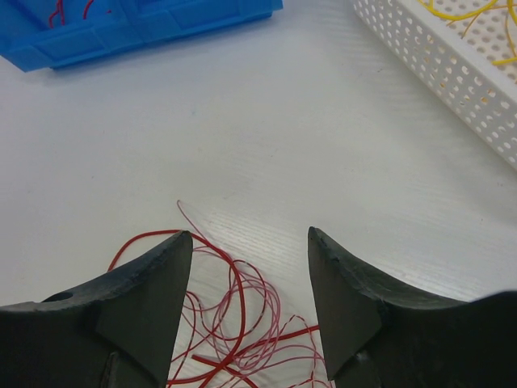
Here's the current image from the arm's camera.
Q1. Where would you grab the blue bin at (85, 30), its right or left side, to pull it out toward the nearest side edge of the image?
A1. left

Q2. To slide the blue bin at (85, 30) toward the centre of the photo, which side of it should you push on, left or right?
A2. left

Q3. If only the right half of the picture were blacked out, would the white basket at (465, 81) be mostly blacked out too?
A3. yes

